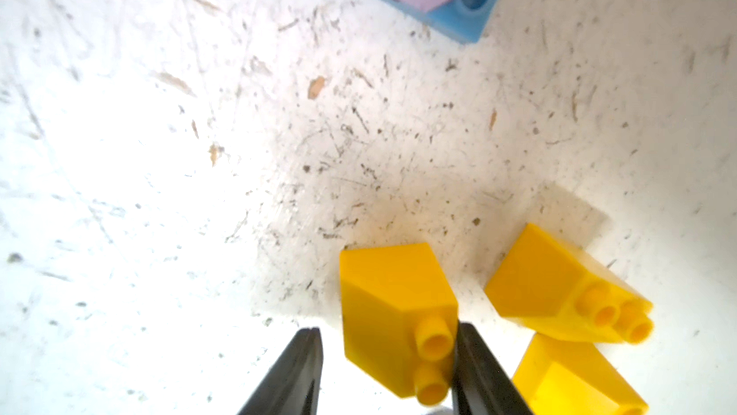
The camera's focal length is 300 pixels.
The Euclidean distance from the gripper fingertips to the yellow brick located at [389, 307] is 27 mm.
